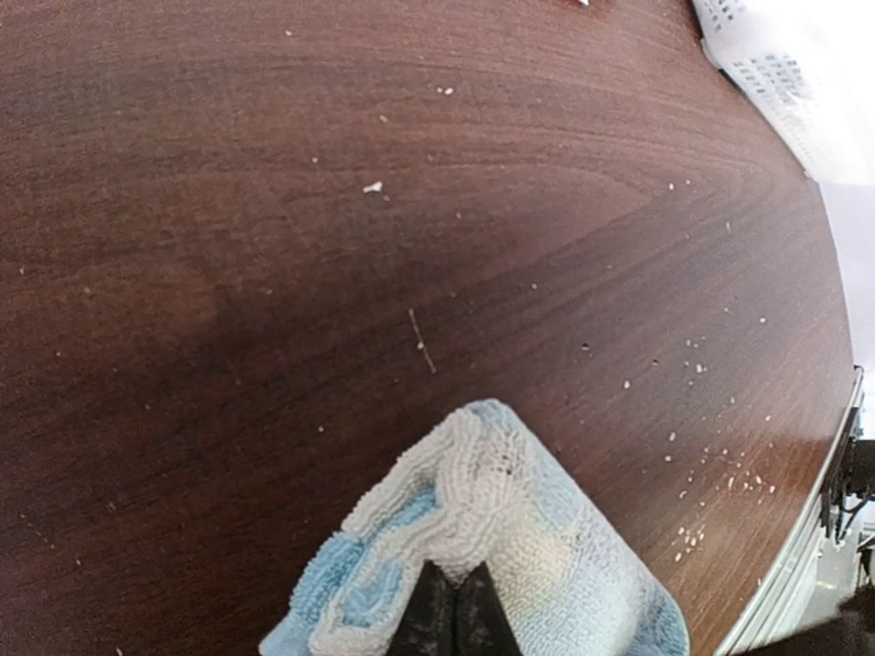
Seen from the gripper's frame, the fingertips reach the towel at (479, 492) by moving 1 cm right, 2 cm up and 1 cm forward.
